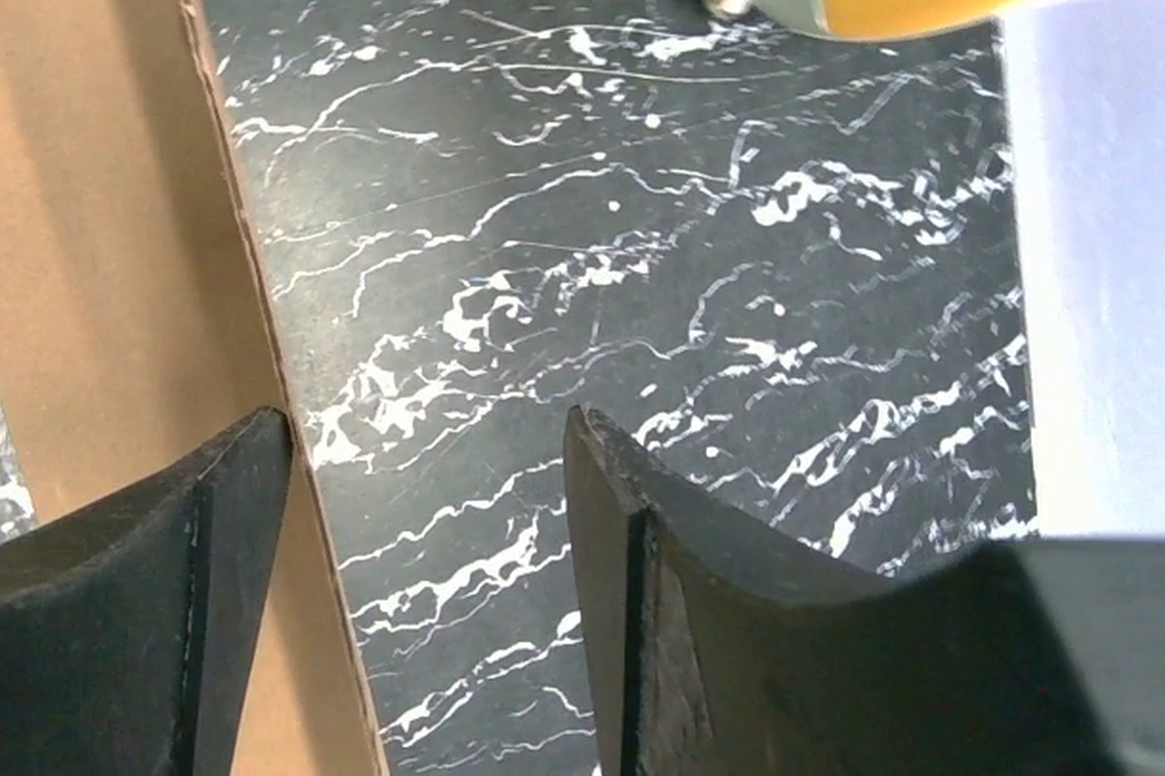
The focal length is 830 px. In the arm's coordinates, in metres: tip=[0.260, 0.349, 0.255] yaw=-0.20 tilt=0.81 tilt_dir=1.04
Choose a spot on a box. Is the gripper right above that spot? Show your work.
Box: at (39, 16)
Going straight down, the gripper lands at: (266, 307)
Error right in the picture ≈ -0.065 m
Error up in the picture ≈ 0.079 m
Picture right, in the arm's axes = (cos(yaw), sin(yaw)) = (cos(-0.20), sin(-0.20)) = (0.980, -0.199)
Picture up, in the arm's axes = (-sin(yaw), cos(yaw)) = (0.199, 0.980)
Move = error right * picture right + error up * picture up = -0.065 * (0.980, -0.199) + 0.079 * (0.199, 0.980) = (-0.048, 0.090) m
Target = tip + move = (0.260, 0.349) + (-0.048, 0.090) = (0.212, 0.439) m
Length of the move = sqrt((-0.048)^2 + 0.090^2) = 0.102 m
Lined up (within 0.02 m)? 0.102 >= 0.02, so no
